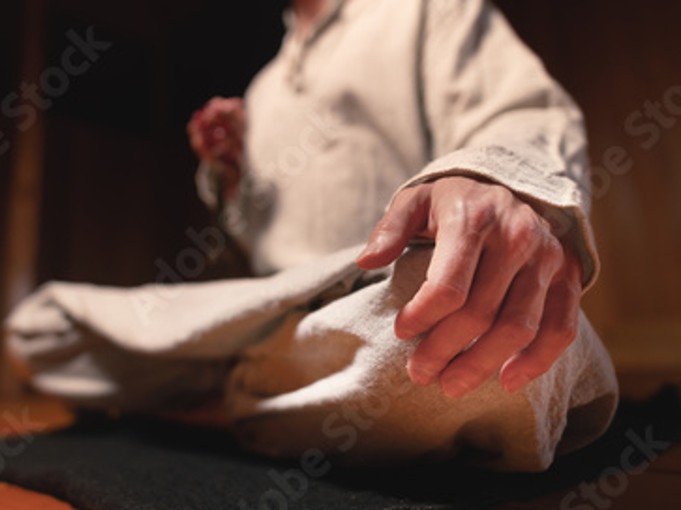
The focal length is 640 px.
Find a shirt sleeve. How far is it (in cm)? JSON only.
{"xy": [501, 111], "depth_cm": 69.2}
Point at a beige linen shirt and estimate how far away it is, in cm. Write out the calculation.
Location: (400, 117)
Opposite edges: (201, 169), (558, 87)
Span in pixels = sqrt((558 - 201)^2 + (169 - 87)^2) = 366 px
Actual span ≈ 47.7 cm
Depth = focal length * actual span / span in pixels = 640 * 47.7 / 366 = 83.4 cm
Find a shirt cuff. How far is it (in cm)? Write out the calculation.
Location: (529, 190)
Opposite edges: (451, 152), (593, 235)
Span in pixels = sqrt((593 - 451)^2 + (235 - 152)^2) = 164 px
Actual span ≈ 13.0 cm
Depth = focal length * actual span / span in pixels = 640 * 13.0 / 164 = 50.7 cm
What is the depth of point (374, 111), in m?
0.851
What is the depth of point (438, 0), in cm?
83.9
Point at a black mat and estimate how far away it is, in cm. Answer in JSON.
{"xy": [286, 494], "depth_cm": 57.2}
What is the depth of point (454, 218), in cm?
46.3
